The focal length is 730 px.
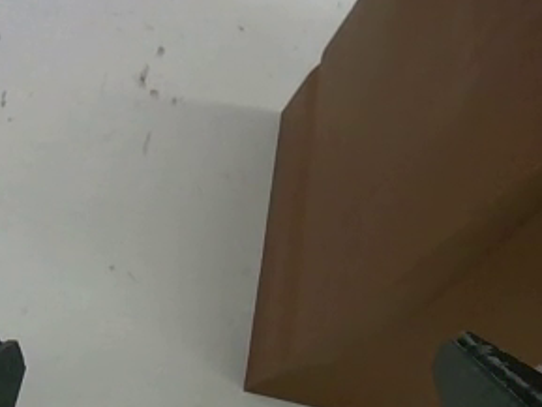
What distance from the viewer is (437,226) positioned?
27.4 cm

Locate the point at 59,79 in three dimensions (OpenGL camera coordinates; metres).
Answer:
(-0.135, 0.078, -0.472)

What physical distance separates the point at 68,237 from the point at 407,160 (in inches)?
8.27

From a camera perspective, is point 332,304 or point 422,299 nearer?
point 422,299

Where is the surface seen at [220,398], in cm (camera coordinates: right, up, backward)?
(-2.8, -11.0, -40.4)

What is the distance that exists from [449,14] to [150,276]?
0.726 feet

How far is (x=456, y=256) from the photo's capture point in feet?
0.897

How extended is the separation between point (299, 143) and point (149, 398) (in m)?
0.180

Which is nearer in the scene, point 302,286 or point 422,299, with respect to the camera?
point 422,299

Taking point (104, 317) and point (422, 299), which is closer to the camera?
point (422, 299)

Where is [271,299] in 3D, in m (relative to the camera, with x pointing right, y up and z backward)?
(0.000, -0.055, -0.415)

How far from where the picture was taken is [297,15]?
58.3 cm

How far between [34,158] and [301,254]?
17.3cm

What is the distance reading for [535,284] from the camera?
0.925 feet

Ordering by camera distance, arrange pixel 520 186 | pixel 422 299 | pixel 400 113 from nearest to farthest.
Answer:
pixel 520 186, pixel 422 299, pixel 400 113

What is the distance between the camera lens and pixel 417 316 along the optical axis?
0.315 m

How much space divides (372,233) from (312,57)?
0.273 m

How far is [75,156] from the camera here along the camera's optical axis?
1.470ft

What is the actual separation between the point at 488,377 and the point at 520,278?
0.559ft

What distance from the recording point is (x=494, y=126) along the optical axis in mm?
257

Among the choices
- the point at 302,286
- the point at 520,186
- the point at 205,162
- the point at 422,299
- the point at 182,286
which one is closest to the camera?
the point at 520,186

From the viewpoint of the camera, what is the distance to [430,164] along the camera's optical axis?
290 millimetres

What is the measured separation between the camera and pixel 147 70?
0.503 metres
